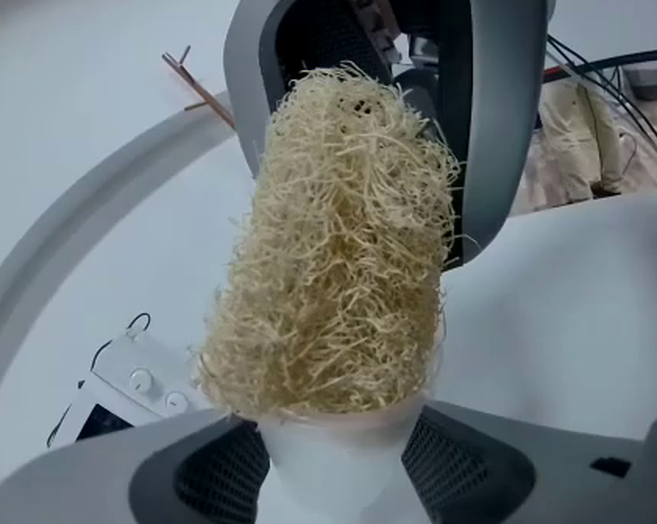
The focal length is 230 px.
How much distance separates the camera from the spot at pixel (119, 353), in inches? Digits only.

12.1

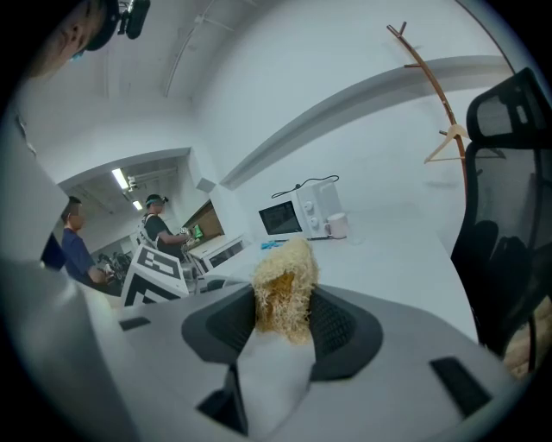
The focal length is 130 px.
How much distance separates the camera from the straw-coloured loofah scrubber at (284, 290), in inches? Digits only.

3.4

